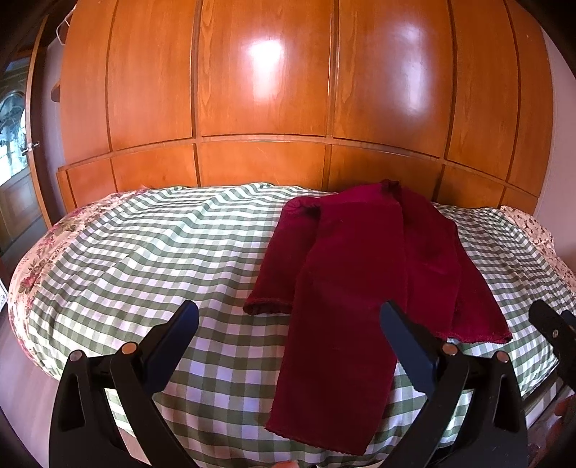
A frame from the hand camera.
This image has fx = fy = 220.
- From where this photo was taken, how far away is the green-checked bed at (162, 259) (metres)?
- 0.328 metres
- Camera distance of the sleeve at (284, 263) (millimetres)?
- 308 millimetres
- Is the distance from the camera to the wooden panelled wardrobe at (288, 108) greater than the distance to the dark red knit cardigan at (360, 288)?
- Yes
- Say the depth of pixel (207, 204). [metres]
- 0.461 metres
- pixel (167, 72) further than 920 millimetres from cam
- No
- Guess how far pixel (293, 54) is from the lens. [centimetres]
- 44.2 centimetres
